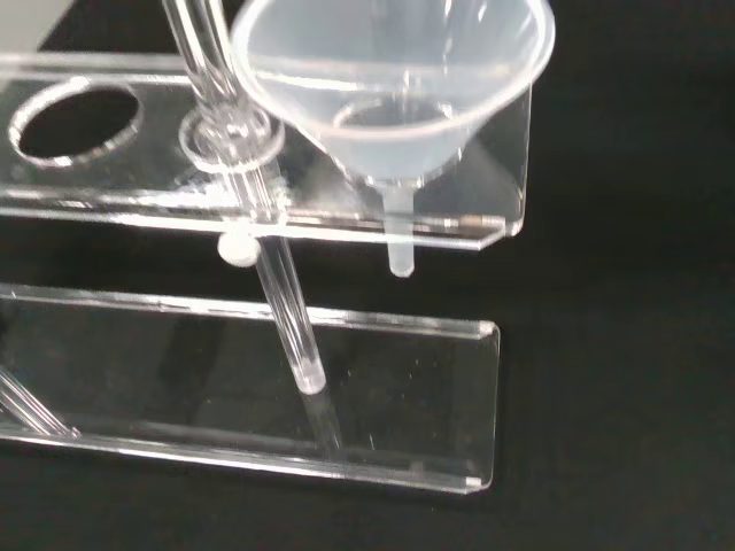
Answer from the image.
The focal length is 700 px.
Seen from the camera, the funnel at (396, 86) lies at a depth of 0.230 m.
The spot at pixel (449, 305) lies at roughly 0.410 m from the camera.
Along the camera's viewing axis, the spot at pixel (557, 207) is 0.452 m out.
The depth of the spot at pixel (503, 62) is 0.200 m.
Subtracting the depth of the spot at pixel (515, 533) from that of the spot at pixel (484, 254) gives 0.105 m.
